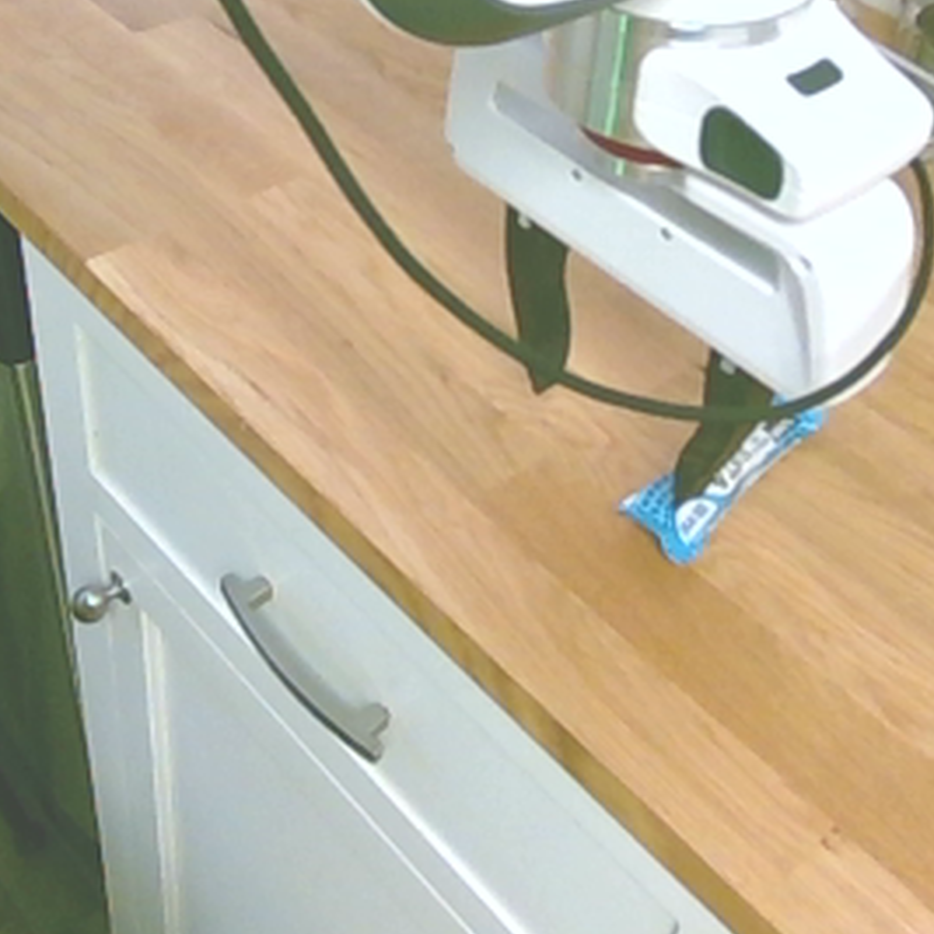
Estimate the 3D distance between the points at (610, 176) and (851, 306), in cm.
10.5
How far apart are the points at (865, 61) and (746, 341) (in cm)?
10.2
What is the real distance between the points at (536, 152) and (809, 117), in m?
0.13
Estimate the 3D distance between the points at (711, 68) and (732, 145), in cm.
2.4
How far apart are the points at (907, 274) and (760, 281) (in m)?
0.05
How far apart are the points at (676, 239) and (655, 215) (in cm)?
1.2
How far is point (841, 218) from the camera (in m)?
0.42
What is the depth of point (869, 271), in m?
0.43
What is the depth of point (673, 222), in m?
0.48
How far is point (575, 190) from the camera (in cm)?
51.1
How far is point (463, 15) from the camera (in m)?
0.35
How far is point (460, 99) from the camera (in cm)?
54.4
